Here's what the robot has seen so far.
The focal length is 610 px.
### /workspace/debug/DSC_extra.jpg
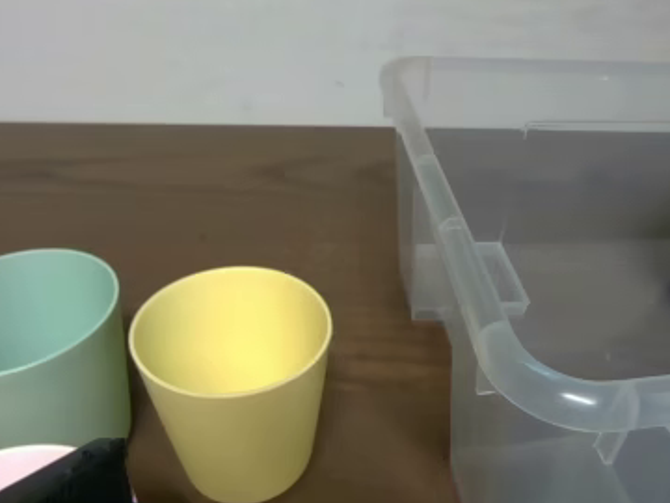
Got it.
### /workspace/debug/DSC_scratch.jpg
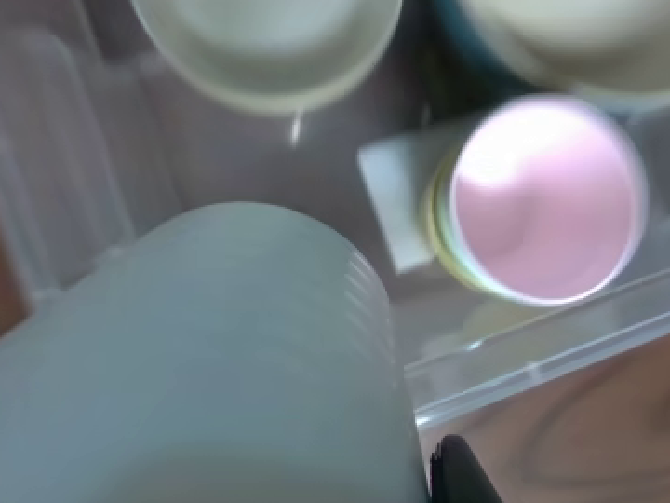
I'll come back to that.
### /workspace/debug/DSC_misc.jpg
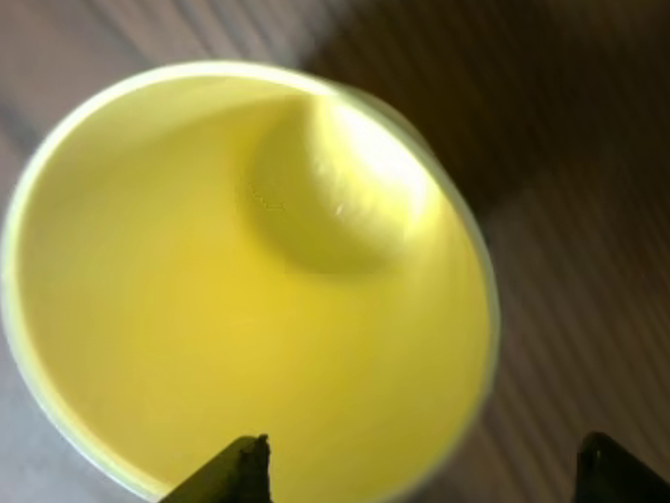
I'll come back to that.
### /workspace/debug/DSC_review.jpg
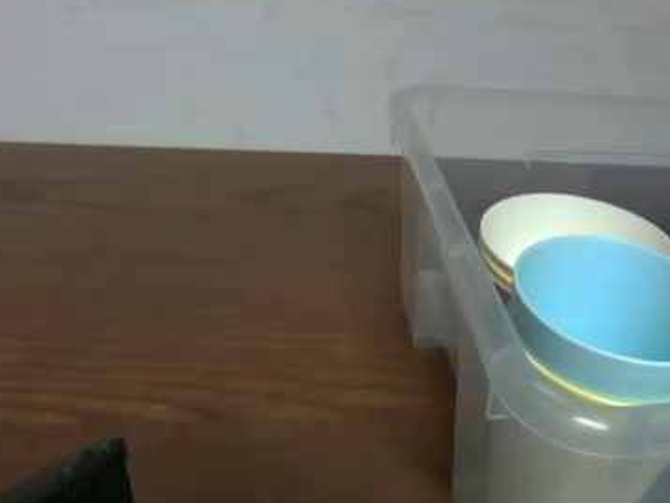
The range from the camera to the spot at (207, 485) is 287mm.
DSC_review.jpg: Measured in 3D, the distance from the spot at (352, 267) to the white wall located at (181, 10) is 281mm.
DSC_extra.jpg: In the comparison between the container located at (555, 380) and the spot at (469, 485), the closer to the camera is the container located at (555, 380).
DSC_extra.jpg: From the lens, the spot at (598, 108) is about 374mm away.
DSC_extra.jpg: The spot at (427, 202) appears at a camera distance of 233mm.
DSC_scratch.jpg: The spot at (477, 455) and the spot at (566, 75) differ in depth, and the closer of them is the spot at (566, 75).
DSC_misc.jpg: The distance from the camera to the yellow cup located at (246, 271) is 158mm.
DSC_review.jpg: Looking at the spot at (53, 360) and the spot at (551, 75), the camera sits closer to the spot at (53, 360).
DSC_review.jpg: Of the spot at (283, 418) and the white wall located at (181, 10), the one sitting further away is the white wall located at (181, 10).
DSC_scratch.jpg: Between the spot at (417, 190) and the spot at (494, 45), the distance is 105mm.
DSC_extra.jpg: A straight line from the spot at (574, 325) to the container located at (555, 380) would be 225mm long.
